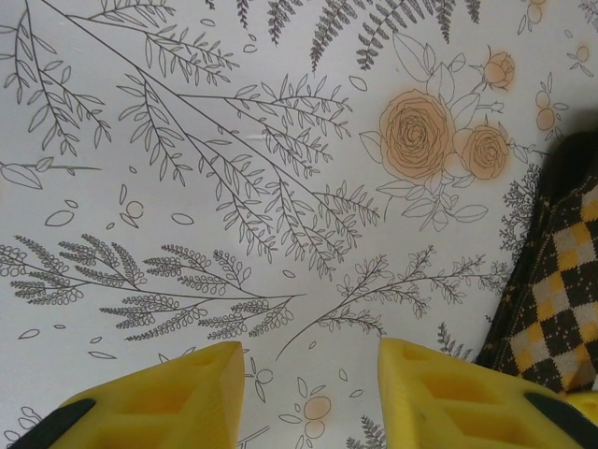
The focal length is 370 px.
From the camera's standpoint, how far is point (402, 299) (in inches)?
6.69

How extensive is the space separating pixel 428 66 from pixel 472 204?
0.224 ft

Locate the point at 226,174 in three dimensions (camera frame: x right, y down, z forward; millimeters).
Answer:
(-29, -19, 138)

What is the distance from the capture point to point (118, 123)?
0.409ft

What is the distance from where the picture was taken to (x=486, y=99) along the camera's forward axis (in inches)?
6.87

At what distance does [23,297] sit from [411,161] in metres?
0.16

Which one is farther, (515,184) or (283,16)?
(515,184)

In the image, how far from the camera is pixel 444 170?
6.71 inches

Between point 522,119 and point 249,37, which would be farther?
point 522,119

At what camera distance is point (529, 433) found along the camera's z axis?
55 mm

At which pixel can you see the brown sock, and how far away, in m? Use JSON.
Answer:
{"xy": [561, 289], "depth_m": 0.189}

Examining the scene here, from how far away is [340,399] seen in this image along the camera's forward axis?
165 mm

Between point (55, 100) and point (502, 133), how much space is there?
0.626ft

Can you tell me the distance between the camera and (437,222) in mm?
172

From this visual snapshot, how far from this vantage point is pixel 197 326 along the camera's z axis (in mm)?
140

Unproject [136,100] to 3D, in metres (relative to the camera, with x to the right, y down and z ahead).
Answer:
(-0.058, -0.043, 0.126)

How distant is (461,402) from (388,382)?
0.02 meters

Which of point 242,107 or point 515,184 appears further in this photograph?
point 515,184
